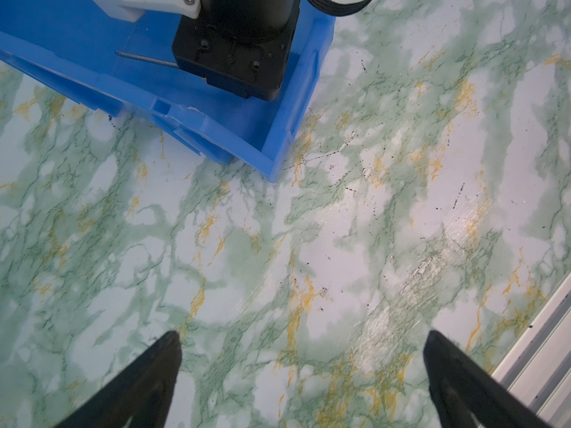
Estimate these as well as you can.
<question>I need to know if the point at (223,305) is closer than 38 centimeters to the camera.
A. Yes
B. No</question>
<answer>A.</answer>
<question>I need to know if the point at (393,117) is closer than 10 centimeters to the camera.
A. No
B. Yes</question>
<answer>A.</answer>
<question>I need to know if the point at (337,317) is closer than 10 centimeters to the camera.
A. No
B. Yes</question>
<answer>A.</answer>
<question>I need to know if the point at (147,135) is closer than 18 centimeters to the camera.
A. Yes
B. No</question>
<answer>B.</answer>
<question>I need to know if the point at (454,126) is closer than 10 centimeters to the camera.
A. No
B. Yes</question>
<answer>A.</answer>
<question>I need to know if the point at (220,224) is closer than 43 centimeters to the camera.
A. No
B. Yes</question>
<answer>B.</answer>
